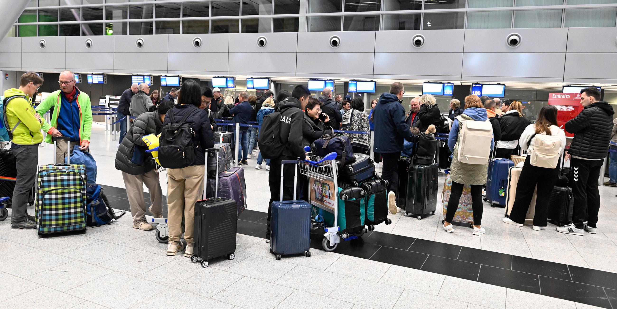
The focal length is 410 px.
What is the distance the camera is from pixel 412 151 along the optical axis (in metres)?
5.71

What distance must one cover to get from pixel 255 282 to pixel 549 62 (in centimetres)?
1348

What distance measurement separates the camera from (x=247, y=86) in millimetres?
16828

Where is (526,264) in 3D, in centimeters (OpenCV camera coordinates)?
(221, 111, 412)

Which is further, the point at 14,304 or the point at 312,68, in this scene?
the point at 312,68

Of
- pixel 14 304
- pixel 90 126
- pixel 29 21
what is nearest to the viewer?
pixel 14 304

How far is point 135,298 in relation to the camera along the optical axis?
9.93ft

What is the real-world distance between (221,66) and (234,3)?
2.88m

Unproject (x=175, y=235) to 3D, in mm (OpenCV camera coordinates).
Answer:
(-1317, 802, 4039)

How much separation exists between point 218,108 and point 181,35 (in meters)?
8.47

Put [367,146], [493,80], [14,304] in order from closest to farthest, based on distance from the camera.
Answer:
[14,304] < [367,146] < [493,80]

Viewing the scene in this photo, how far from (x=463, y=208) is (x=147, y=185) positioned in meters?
4.03

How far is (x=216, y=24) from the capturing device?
17891mm

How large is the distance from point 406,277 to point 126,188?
3.18m

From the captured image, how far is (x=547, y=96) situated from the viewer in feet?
47.2

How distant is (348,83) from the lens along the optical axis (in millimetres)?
15742

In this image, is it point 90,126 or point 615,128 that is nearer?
point 90,126

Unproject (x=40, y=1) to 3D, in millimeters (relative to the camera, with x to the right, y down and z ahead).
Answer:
(-14210, -8114, 21562)

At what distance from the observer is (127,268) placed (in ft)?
11.8

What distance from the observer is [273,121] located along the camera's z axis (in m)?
4.25

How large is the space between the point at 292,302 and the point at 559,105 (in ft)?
25.1

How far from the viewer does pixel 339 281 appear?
3496mm

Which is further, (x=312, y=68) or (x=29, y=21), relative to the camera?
(x=29, y=21)
